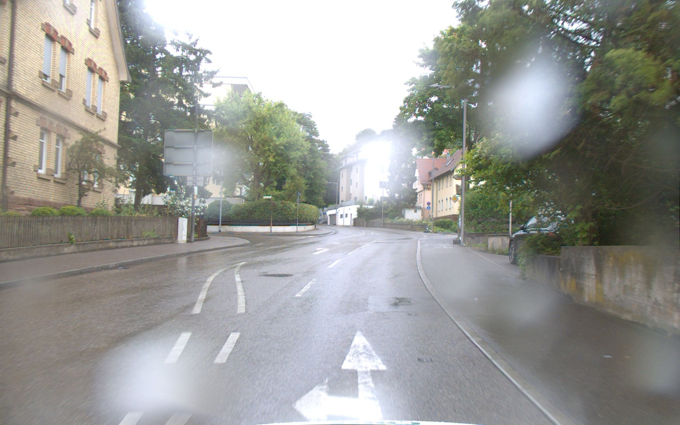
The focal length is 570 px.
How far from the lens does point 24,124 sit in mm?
18109

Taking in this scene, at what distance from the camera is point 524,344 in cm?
662

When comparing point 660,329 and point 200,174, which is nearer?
point 660,329

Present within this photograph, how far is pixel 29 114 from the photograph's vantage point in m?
18.4

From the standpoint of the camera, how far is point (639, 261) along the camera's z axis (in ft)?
26.6

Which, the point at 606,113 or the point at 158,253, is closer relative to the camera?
the point at 606,113

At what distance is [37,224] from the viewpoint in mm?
15850

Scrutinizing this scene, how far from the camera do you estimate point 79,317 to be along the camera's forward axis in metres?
8.33

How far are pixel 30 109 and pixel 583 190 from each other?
17.0 metres

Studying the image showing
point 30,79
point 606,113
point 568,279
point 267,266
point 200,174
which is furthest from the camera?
point 200,174

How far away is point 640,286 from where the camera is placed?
8072mm

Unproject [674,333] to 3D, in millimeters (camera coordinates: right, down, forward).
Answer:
(4144, 1488, 7195)

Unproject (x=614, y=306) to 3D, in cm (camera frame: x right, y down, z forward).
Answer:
(415, 143, 884)

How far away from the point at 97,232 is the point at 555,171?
14.6 m

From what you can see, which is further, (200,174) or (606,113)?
(200,174)

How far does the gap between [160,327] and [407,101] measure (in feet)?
105

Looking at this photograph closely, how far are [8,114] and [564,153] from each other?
16.0m

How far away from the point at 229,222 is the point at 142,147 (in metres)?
14.0

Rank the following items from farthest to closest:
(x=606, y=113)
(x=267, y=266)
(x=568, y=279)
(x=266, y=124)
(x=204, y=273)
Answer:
(x=266, y=124) > (x=267, y=266) > (x=204, y=273) > (x=568, y=279) > (x=606, y=113)

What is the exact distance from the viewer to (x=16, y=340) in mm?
6799

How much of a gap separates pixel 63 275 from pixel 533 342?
11.1 m

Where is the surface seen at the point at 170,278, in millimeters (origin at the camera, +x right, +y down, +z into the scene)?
(-4100, 1558, 13404)

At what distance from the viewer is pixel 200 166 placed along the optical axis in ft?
88.4
